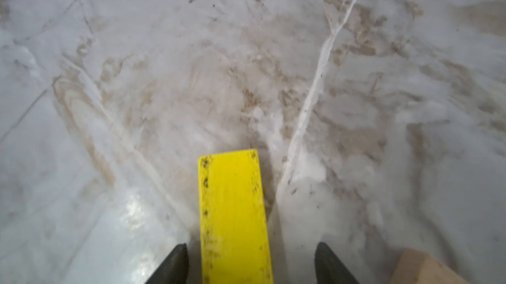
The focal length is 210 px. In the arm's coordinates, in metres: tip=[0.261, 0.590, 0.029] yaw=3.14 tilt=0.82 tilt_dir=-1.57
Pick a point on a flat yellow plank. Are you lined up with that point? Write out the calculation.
Flat yellow plank: pixel (233, 226)
Where the gripper would land if lowered vertically: (253, 256)
Gap right in the image: about -0.008 m
Gap up in the image: about 0.012 m
Image right, in the arm's axes = (cos(yaw), sin(yaw)) = (cos(3.14), sin(3.14)) = (-1.000, 0.002)
Image up, in the arm's axes = (-sin(yaw), cos(yaw)) = (-0.002, -1.000)
Move = gap right * image right + gap up * image up = -0.008 * (-1.000, 0.002) + 0.012 * (-0.002, -1.000) = (0.008, -0.012) m
Goal = tip + move = (0.261, 0.590) + (0.008, -0.012) = (0.269, 0.578) m
Distance to move = sqrt(0.008^2 + (-0.012)^2) = 0.014 m
Lined up (within 0.02 m)? 0.014 < 0.02, so yes
